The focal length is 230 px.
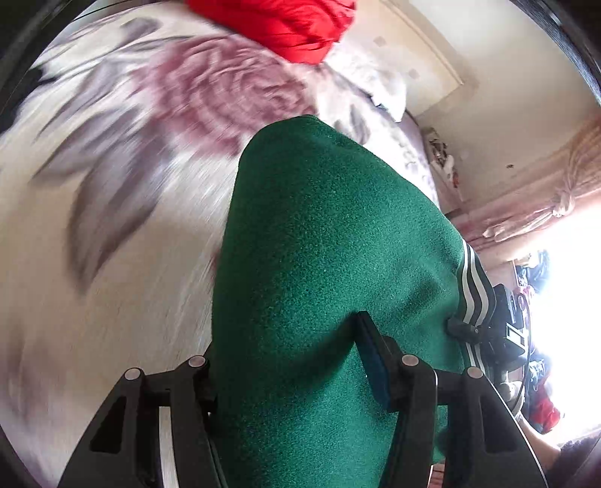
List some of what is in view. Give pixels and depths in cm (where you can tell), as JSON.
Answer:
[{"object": "floral bedspread", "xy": [113, 188], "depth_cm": 18.6}, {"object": "window", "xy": [564, 293]}, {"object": "green garment", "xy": [319, 263], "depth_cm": 9.8}]

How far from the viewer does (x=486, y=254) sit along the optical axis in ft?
3.43

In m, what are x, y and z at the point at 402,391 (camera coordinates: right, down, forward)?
(0.033, 0.045, 0.060)

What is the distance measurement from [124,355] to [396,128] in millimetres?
1081

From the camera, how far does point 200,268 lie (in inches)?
9.17

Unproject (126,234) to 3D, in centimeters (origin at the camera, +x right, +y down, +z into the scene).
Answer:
(-18.5, -2.1, 18.9)

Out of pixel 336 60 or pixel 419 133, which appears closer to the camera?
pixel 336 60

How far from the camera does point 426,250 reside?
0.533ft

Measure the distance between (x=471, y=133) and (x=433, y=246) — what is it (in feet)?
5.20

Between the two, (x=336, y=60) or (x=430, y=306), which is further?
(x=336, y=60)

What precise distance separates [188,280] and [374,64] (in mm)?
1171

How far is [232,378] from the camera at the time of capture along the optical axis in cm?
7.1

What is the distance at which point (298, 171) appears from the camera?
0.11 metres

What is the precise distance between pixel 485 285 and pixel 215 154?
369mm

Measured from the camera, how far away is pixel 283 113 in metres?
0.41

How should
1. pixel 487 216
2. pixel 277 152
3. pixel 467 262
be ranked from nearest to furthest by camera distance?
1. pixel 277 152
2. pixel 467 262
3. pixel 487 216

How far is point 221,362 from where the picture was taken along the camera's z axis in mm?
75

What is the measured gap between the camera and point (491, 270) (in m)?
1.07
